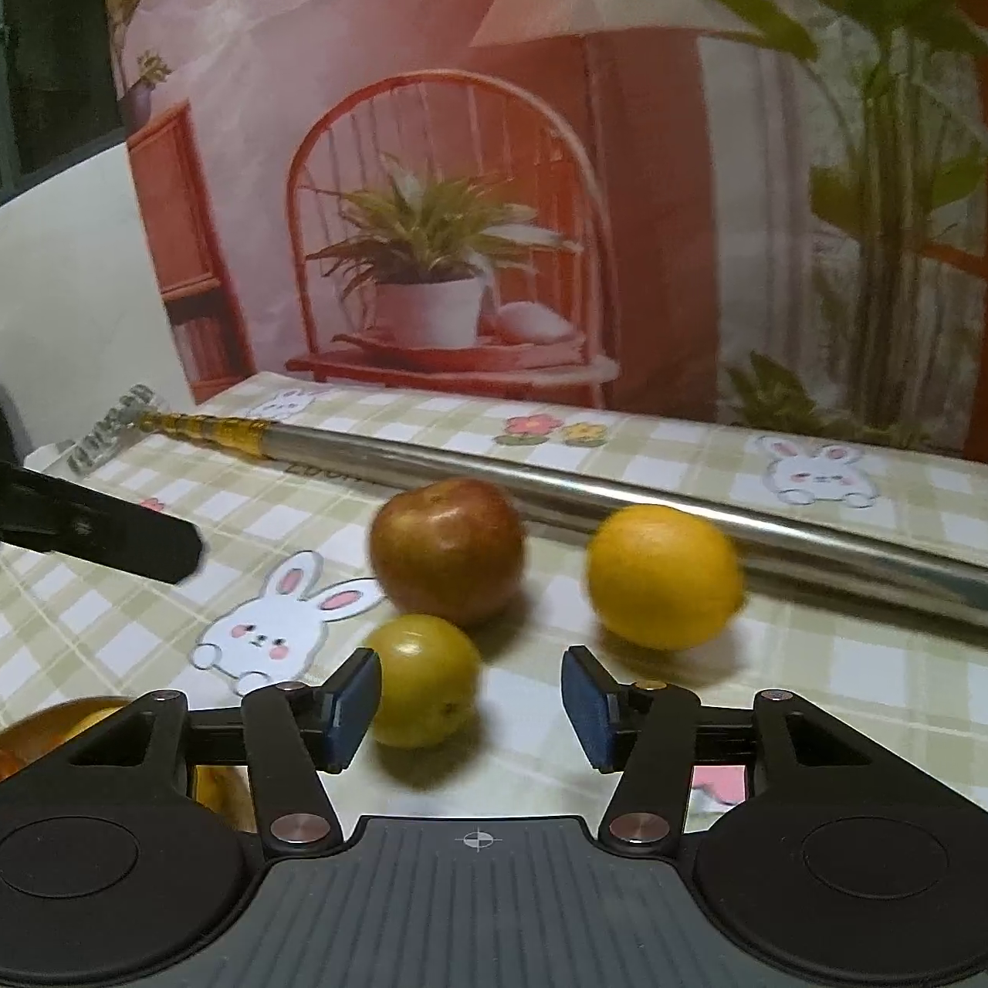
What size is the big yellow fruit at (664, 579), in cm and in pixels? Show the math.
Real span ≈ 5.3 cm
Edges: (661, 650), (668, 507)
Apparent span = sqrt((668 - 661)^2 + (650 - 507)^2) = 143 px
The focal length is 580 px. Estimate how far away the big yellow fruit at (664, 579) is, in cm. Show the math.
Distance from the camera = focal length * real span / apparent span = 580 * 5.3 / 143 = 21.5 cm
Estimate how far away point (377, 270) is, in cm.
64.6
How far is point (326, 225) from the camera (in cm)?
63.3
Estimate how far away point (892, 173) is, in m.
0.340
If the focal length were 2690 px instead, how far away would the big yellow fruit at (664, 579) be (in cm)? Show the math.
Distance from the camera = focal length * real span / apparent span = 2690 * 5.3 / 143 = 99.7 cm
